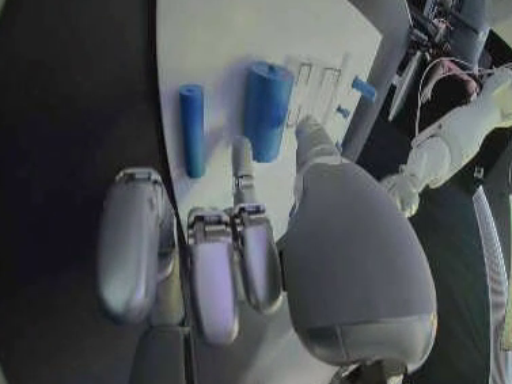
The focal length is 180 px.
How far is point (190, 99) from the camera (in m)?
0.087
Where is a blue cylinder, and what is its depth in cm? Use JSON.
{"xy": [268, 88], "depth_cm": 11.1}
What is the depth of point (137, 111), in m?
0.079
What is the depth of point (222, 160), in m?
0.150
